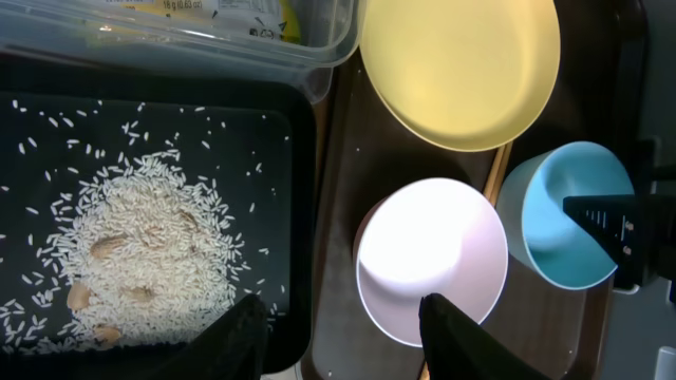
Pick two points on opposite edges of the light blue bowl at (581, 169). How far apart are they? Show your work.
Actual size ≈ 11.6 cm
Edge pixels: (546, 279), (577, 143)
Size in pixels = √((577 - 546)² + (279 - 143)²) = 139 px
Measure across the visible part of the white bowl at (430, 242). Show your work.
Actual size ≈ 12.1 cm
Edge pixels: (358, 288), (502, 230)
Size in pixels = √((502 - 358)² + (288 - 230)²) = 155 px
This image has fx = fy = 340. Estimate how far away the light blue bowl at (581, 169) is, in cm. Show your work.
Depth = focal length × actual size / size in pixels = 340 × 11.6 / 139 = 28.4 cm
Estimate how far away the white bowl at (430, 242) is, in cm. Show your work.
Depth = focal length × actual size / size in pixels = 340 × 12.1 / 155 = 26.5 cm
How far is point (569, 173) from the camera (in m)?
0.31
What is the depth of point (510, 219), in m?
0.29
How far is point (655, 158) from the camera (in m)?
0.32
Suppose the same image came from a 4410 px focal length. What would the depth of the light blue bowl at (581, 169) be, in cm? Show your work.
Depth = focal length × actual size / size in pixels = 4410 × 11.6 / 139 = 368.0 cm
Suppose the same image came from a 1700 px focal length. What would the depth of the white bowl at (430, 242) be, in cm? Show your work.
Depth = focal length × actual size / size in pixels = 1700 × 12.1 / 155 = 132.7 cm
